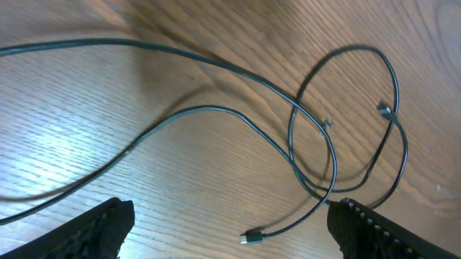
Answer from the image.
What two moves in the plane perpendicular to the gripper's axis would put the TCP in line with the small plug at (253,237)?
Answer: Right by 2.8 centimeters; down by 17.7 centimeters.
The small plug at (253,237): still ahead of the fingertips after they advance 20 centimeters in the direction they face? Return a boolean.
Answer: False
